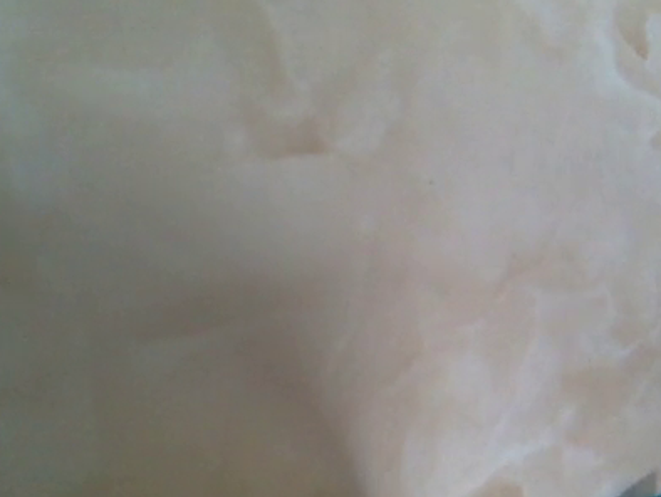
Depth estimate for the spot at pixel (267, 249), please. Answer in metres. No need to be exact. 0.08 metres.
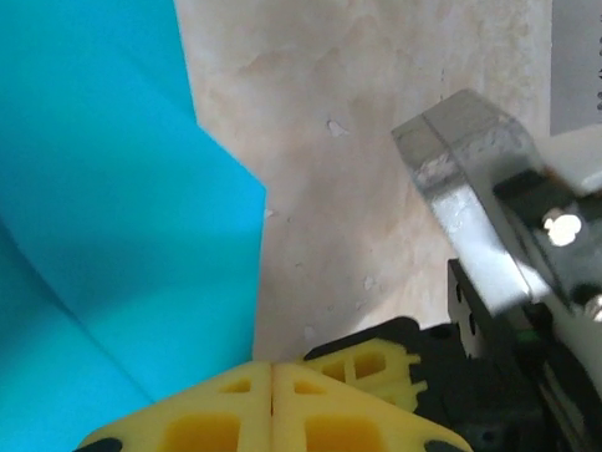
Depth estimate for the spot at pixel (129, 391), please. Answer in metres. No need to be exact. 0.12 metres.
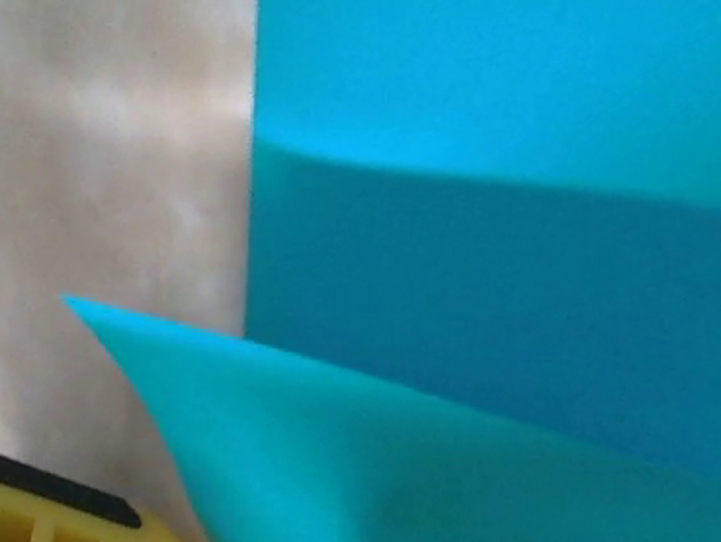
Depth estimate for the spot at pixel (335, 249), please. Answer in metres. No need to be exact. 0.10 metres.
